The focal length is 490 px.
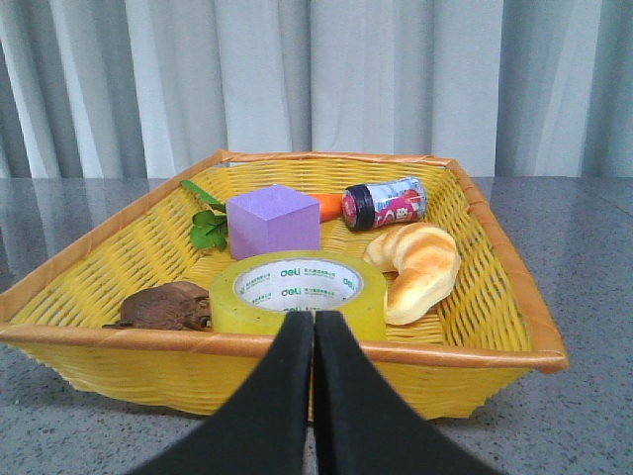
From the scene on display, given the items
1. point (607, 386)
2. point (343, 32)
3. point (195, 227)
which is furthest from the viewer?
point (343, 32)

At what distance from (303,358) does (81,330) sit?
0.177 metres

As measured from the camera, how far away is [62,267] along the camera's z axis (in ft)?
0.969

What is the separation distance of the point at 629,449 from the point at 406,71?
551 millimetres

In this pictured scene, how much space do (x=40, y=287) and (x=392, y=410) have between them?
261mm

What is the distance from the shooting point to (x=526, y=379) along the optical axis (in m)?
0.301

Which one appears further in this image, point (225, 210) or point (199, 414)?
point (225, 210)

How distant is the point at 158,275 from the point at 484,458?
261 mm

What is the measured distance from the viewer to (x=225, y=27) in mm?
656

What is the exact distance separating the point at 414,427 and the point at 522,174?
731mm

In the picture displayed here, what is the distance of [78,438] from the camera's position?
10.12 inches

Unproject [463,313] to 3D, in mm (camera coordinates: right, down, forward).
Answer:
(98, 57, 320)

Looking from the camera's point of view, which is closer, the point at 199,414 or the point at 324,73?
the point at 199,414

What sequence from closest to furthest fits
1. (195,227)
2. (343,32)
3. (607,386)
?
(607,386), (195,227), (343,32)

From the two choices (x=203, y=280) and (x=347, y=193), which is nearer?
(x=203, y=280)

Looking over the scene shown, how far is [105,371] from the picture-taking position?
0.247 meters

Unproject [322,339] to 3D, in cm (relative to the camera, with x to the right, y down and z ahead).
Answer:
(0.2, 2.2, 9.6)

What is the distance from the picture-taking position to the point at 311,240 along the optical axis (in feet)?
1.410

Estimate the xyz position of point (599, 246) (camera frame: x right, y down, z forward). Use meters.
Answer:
(0.282, 0.020, 0.483)

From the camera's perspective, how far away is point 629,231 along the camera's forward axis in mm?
520

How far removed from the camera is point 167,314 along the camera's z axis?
31.2 cm

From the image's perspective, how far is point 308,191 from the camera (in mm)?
567

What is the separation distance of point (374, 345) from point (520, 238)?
1.130ft
